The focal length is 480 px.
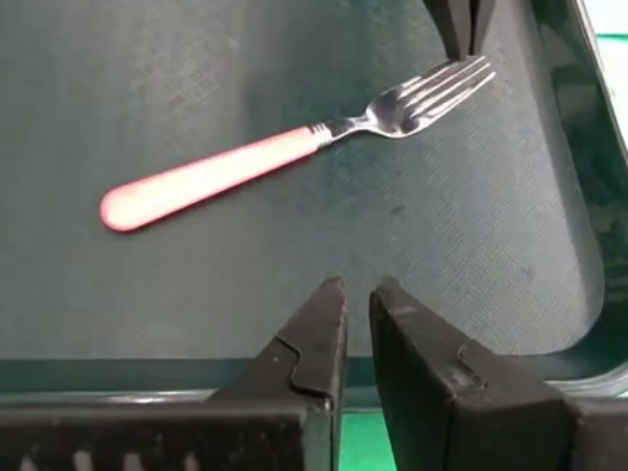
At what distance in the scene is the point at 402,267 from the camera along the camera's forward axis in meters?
0.215

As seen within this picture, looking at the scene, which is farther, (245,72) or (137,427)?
(245,72)

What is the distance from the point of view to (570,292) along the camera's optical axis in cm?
22.2

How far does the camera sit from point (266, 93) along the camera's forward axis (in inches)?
9.50

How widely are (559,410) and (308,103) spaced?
0.216 m

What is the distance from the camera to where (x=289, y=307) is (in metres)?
0.200

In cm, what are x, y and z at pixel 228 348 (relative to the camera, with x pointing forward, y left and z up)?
(19.1, 3.4, -4.5)

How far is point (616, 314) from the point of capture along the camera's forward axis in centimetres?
21.5

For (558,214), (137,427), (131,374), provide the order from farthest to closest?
(558,214) → (131,374) → (137,427)

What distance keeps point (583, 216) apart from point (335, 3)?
0.591 ft

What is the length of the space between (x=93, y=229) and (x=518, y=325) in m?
0.190

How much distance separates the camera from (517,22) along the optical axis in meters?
0.291

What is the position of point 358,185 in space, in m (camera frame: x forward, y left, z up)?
(0.228, -0.021, 0.024)

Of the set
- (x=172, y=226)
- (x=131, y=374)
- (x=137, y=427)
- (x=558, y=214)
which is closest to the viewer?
(x=137, y=427)

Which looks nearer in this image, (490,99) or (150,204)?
(150,204)

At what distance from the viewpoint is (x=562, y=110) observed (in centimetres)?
26.6

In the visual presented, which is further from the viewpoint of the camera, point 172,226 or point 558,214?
point 558,214

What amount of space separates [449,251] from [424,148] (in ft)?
0.184

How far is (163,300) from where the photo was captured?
19.4 centimetres

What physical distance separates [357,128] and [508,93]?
0.315ft

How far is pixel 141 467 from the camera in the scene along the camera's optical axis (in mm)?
45

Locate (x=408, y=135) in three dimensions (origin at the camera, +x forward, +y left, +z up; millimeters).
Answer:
(244, -49, 51)

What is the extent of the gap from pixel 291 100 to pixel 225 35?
0.053 metres
